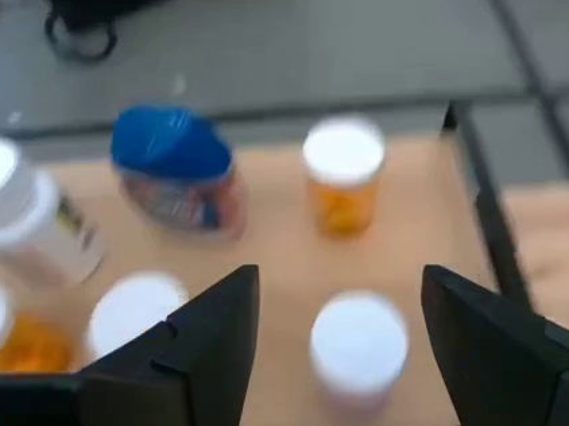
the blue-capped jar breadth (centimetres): 6.3
